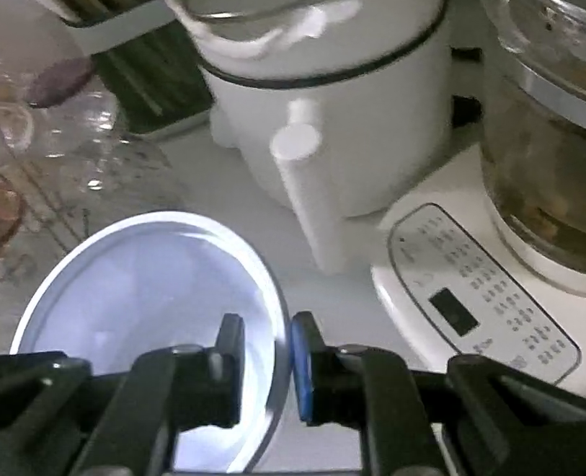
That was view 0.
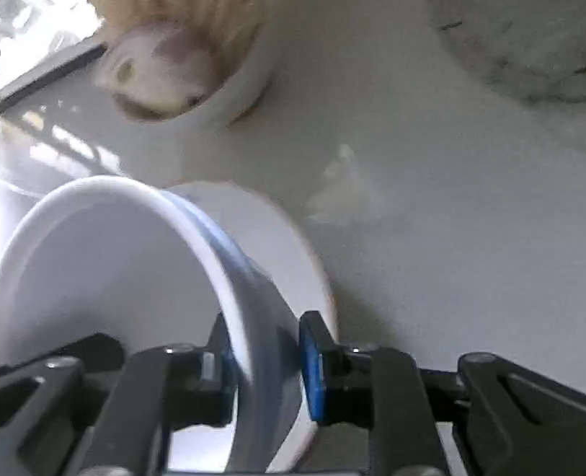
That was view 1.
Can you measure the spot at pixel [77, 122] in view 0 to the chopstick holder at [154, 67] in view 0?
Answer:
13.4 centimeters.
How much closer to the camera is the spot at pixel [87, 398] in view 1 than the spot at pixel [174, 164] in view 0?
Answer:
37.7 centimeters.
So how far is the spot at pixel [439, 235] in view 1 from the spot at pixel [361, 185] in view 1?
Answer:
5.6 centimeters.
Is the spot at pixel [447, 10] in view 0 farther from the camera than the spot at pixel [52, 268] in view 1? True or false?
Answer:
True.
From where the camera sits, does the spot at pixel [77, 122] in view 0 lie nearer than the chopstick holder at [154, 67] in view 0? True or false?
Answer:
True.
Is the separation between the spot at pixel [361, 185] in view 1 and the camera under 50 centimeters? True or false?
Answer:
True.
